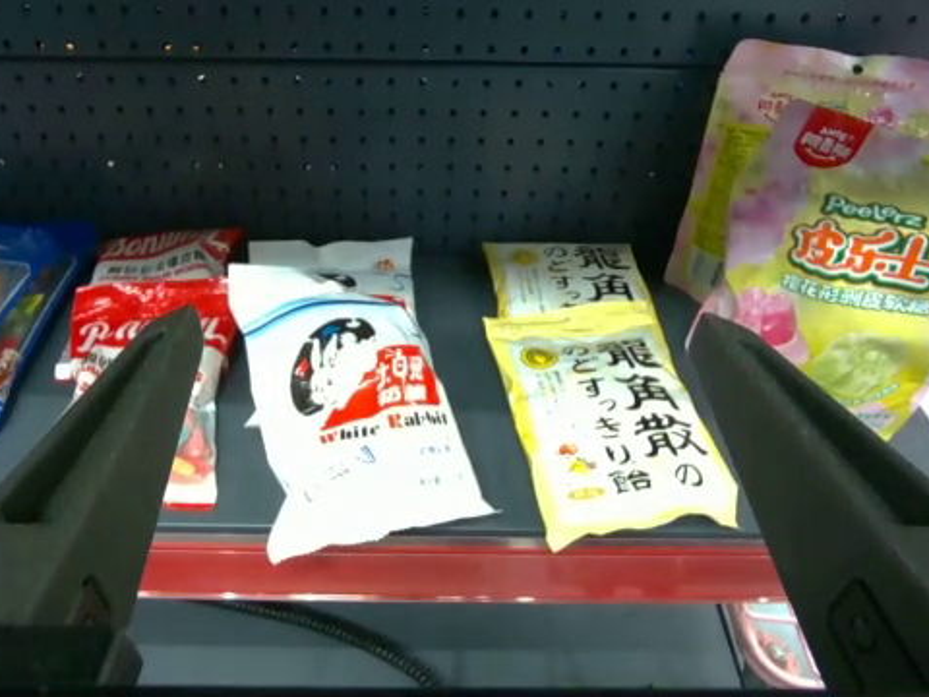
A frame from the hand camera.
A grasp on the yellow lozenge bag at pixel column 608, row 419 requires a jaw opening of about 107 mm.
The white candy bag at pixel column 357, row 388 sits 356 mm from the camera.
